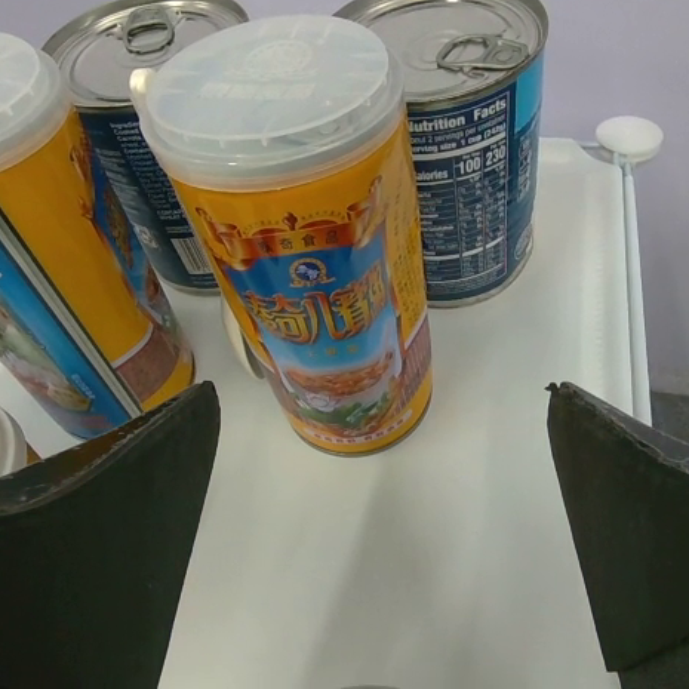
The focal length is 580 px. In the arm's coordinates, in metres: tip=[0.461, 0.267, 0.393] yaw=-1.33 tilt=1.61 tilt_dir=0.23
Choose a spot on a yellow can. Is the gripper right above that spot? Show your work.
Yellow can: at (292, 228)
Where the gripper would land: (403, 524)
Offset right in the image ~ -0.017 m
Offset up in the image ~ 0.026 m
Image right, in the arm's axes = (cos(yaw), sin(yaw)) = (cos(-1.33), sin(-1.33)) = (0.238, -0.971)
Image up, in the arm's axes = (-sin(yaw), cos(yaw)) = (0.971, 0.238)
Move = offset right * image right + offset up * image up = -0.017 * (0.238, -0.971) + 0.026 * (0.971, 0.238) = (0.021, 0.023) m
New position = tip + move = (0.461, 0.267) + (0.021, 0.023) = (0.482, 0.290) m
Distance to move = sqrt(0.021**2 + 0.023**2) = 0.031 m
Lined up (within 0.02 m)? 0.031 >= 0.02, so no
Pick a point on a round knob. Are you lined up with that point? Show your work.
Round knob: at (630, 137)
Where the gripper would land: (403, 524)
Offset right in the image ~ 0.133 m
Offset up in the image ~ 0.206 m
Image right, in the arm's axes = (cos(yaw), sin(yaw)) = (cos(-1.33), sin(-1.33)) = (0.238, -0.971)
Image up, in the arm's axes = (-sin(yaw), cos(yaw)) = (0.971, 0.238)
Move = offset right * image right + offset up * image up = 0.133 * (0.238, -0.971) + 0.206 * (0.971, 0.238) = (0.232, -0.080) m
New position = tip + move = (0.461, 0.267) + (0.232, -0.080) = (0.693, 0.187) m
Distance to move = sqrt(0.232**2 + (-0.080)**2) = 0.245 m
Lined up (within 0.02 m)? 0.245 >= 0.02, so no
